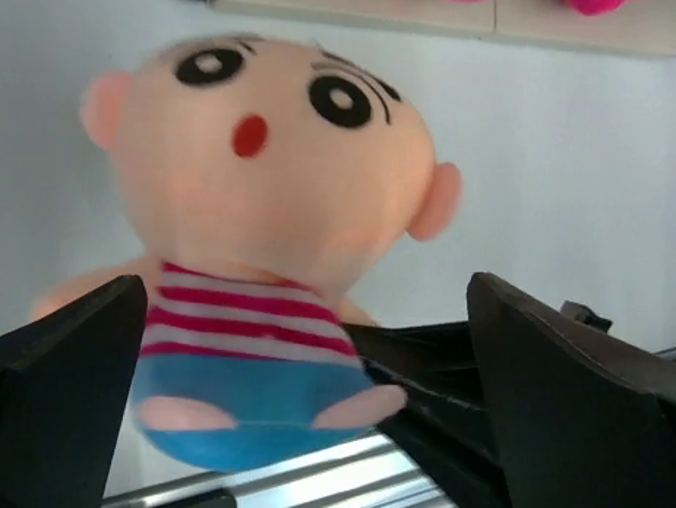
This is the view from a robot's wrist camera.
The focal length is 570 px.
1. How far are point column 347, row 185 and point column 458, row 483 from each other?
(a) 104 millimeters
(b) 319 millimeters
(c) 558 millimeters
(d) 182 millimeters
a
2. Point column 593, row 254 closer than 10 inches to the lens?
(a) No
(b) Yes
a
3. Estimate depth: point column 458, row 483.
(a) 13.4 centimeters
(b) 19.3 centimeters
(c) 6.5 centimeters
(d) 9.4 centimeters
b
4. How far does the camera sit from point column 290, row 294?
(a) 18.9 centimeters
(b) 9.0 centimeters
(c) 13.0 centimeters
a
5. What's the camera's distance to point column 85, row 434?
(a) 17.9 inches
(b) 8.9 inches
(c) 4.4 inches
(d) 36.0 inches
c
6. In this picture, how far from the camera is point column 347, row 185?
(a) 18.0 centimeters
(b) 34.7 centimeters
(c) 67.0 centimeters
a
